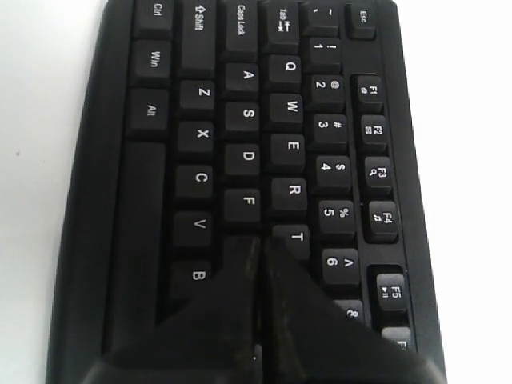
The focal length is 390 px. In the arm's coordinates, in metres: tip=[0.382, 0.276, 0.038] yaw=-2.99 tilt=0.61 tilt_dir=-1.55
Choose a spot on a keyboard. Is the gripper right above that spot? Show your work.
Keyboard: at (242, 119)
Spot straight below the gripper: (250, 284)
Gap right in the picture ~ -0.004 m
Gap up in the picture ~ 0.067 m
Picture right, in the arm's axes = (cos(yaw), sin(yaw)) = (cos(-2.99), sin(-2.99)) = (-0.989, -0.151)
Picture up, in the arm's axes = (-sin(yaw), cos(yaw)) = (0.151, -0.989)
Move = gap right * picture right + gap up * picture up = -0.004 * (-0.989, -0.151) + 0.067 * (0.151, -0.989) = (0.014, -0.066) m
Goal = tip + move = (0.382, 0.276) + (0.014, -0.066) = (0.396, 0.210) m
Length of the move = sqrt(0.014**2 + (-0.066)**2) = 0.067 m
Lined up (within 0.02 m)? 0.067 >= 0.02, so no
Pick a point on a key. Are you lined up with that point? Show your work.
Key: at (150, 66)
Spot straight below the gripper: (250, 284)
Gap right in the picture ~ -0.044 m
Gap up in the picture ~ 0.090 m
Picture right, in the arm's axes = (cos(yaw), sin(yaw)) = (cos(-2.99), sin(-2.99)) = (-0.989, -0.151)
Picture up, in the arm's axes = (-sin(yaw), cos(yaw)) = (0.151, -0.989)
Move = gap right * picture right + gap up * picture up = -0.044 * (-0.989, -0.151) + 0.090 * (0.151, -0.989) = (0.057, -0.082) m
Goal = tip + move = (0.382, 0.276) + (0.057, -0.082) = (0.439, 0.194) m
Length of the move = sqrt(0.057**2 + (-0.082)**2) = 0.100 m
Lined up (within 0.02 m)? 0.100 >= 0.02, so no
